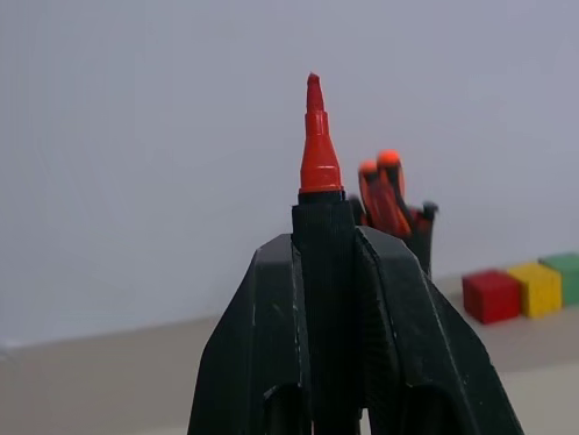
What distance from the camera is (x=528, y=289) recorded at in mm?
466

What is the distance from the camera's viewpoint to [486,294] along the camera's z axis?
1.532 feet

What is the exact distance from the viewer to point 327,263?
3.41 inches

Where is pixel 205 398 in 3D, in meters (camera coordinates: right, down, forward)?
(-0.011, 0.024, 0.062)

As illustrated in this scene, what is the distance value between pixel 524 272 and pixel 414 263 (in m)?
0.464

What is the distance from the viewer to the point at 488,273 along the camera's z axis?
0.490 m

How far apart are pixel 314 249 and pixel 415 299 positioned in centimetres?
2.3

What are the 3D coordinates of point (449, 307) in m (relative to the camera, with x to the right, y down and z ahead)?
(0.025, 0.014, 0.072)

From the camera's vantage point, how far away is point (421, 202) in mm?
558

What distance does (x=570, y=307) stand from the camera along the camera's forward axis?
48.1cm

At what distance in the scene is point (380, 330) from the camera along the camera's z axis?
0.068 m

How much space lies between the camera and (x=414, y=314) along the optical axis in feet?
0.220

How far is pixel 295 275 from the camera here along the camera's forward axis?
7.6 centimetres

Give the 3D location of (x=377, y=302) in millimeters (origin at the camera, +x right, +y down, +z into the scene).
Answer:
(13, 13, 71)
